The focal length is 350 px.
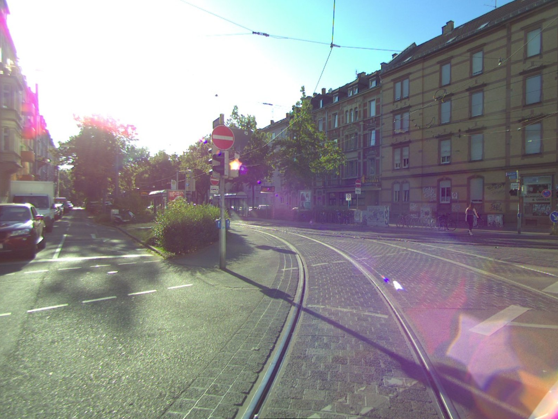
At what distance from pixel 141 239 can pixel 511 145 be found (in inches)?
1132

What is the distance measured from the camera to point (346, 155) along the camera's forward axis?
39000 millimetres

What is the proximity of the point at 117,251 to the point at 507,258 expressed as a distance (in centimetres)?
1219

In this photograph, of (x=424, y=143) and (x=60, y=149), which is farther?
(x=60, y=149)

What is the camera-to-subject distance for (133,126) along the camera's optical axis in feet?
163

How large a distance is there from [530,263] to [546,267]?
0.50 metres

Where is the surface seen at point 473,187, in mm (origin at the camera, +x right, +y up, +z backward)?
(17830, 1906, -30966)

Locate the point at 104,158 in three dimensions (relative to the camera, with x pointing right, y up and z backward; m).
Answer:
(-23.39, 6.60, -47.44)

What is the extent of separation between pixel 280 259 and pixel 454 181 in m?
28.7

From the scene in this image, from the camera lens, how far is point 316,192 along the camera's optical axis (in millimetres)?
51893

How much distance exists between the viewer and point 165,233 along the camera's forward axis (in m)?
11.6

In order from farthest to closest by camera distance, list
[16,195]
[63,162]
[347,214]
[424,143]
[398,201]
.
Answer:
[63,162]
[398,201]
[424,143]
[347,214]
[16,195]

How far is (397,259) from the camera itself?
9.00 metres

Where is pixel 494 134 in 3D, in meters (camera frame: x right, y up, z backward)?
(18.60, 6.21, -29.01)

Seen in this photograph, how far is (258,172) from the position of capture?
150ft

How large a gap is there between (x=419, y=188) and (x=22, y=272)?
3448 cm

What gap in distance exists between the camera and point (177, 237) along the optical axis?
38.2 ft

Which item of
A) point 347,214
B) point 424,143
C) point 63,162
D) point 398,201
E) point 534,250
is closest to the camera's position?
point 534,250

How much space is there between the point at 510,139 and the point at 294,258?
27.3 metres

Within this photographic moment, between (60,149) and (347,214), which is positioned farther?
(60,149)

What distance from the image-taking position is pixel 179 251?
1191cm

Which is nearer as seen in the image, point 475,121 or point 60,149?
point 475,121

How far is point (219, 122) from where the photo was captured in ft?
28.4
